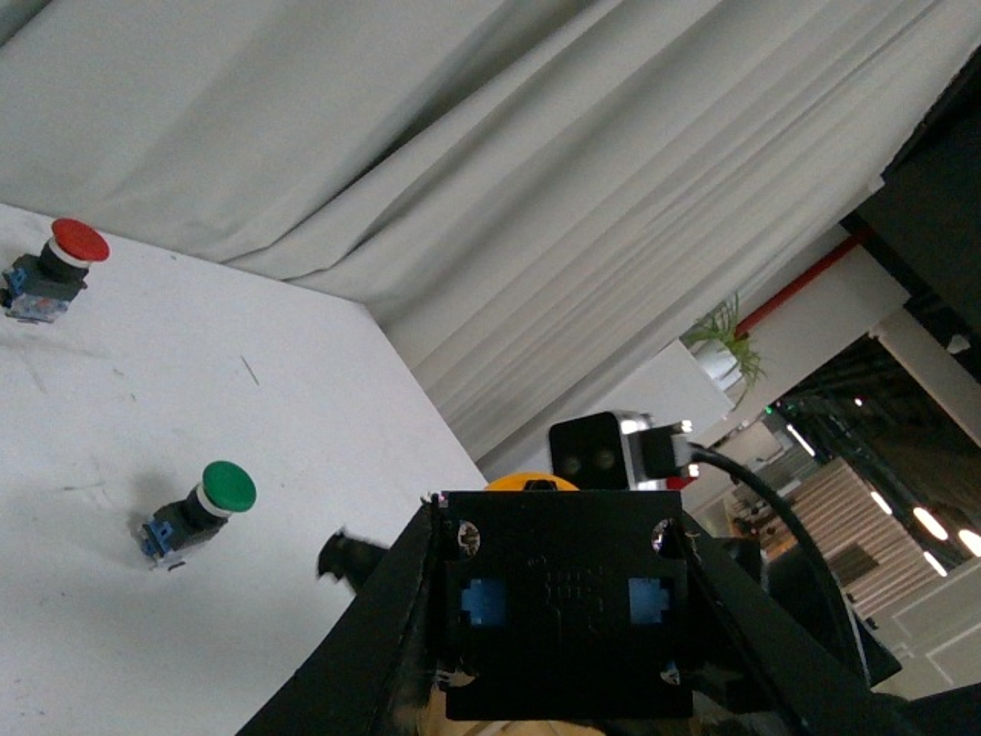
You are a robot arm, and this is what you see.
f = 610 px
Left or right: which direction should I push the cap at x=230, y=489 to close its gap with the photo's centre line?
right

Reading the picture upward from its lower edge, which comes last, the cap at x=230, y=489 or the red button at x=80, y=241?
the red button

On a centred gripper, which side is a bumper pad against the cap at x=230, y=489 least needed, left or right?
right

